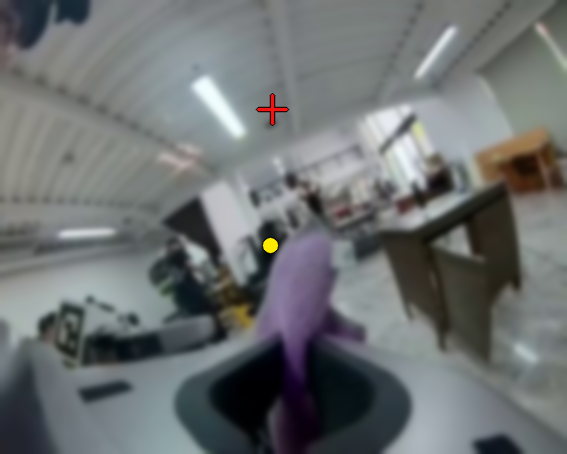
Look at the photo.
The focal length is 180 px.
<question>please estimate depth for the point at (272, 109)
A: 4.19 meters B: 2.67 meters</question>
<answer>B: 2.67 meters</answer>
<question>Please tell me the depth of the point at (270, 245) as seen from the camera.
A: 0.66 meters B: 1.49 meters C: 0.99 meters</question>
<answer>B: 1.49 meters</answer>
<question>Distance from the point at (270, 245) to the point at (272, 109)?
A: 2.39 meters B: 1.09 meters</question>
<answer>A: 2.39 meters</answer>
